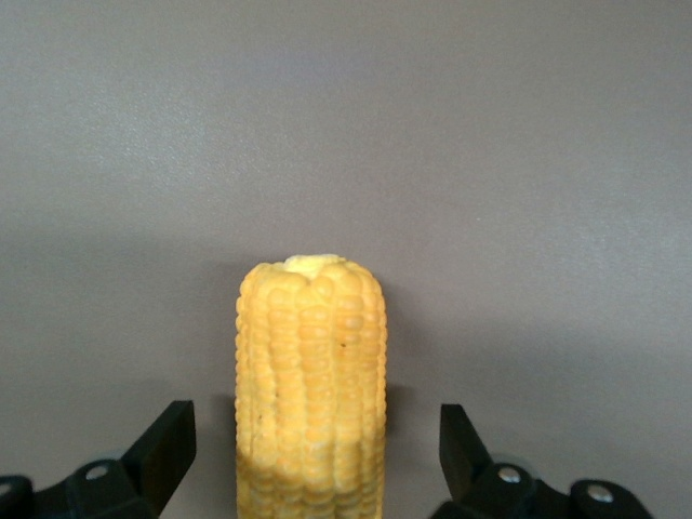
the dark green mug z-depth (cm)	Can't see any dark green mug
corn pixel	(311, 384)
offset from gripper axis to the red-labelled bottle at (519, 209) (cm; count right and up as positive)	Can't see any red-labelled bottle
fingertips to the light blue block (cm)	Not in this picture
